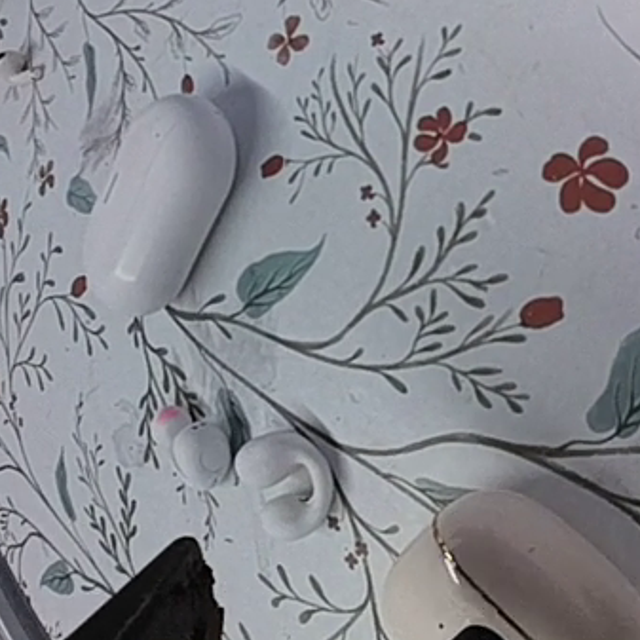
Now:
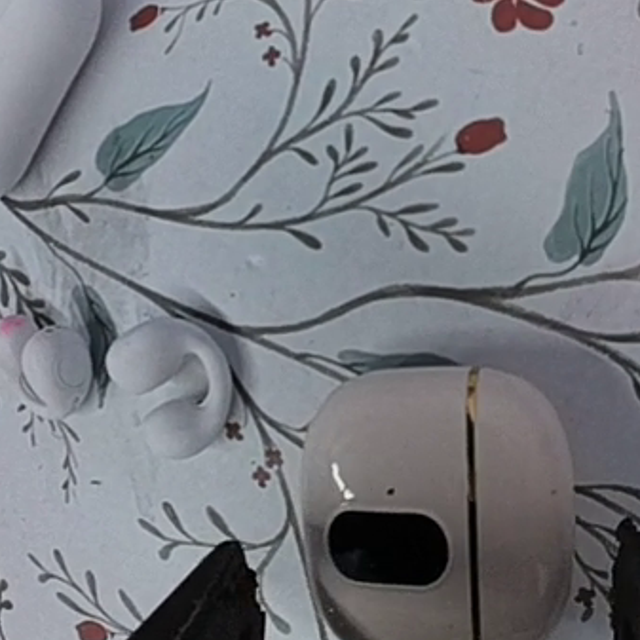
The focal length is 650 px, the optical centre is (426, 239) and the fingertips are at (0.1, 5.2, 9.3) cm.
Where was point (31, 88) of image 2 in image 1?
[177, 231]
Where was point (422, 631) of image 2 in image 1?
out of view
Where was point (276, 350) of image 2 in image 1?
[368, 467]
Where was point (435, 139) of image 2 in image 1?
[503, 311]
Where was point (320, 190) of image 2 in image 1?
[408, 344]
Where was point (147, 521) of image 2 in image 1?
[264, 576]
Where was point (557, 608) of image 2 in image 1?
out of view
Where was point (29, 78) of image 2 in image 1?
[175, 224]
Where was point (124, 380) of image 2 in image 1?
[248, 480]
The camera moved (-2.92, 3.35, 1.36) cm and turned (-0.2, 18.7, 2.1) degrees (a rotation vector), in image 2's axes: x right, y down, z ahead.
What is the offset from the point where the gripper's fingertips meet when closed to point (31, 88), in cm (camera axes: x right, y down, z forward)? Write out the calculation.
Same point in image 1: (177, 231)
Lens distortion: too large to triangulate
Depth: about 12.0 cm
Right of the camera: about -8.5 cm
Down from the camera: about -3.3 cm
Offset = (right, down, depth) - fingertips = (-8.5, -3.3, 12.0) - (0.1, 5.2, 9.3) = (-8.6, -8.5, 2.7) cm
Would the fingertips close on that exact spot? no
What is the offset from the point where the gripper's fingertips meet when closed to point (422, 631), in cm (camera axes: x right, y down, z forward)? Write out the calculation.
Same point in image 1: out of view, so can't triangulate
Depth: about 9.0 cm
Right of the camera: about -0.1 cm
Down from the camera: about 6.2 cm
Offset = (right, down, depth) - fingertips = (-0.1, 6.2, 9.0) - (0.1, 5.2, 9.3) = (-0.2, 1.0, -0.3) cm
Would the fingertips close on that exact spot? yes
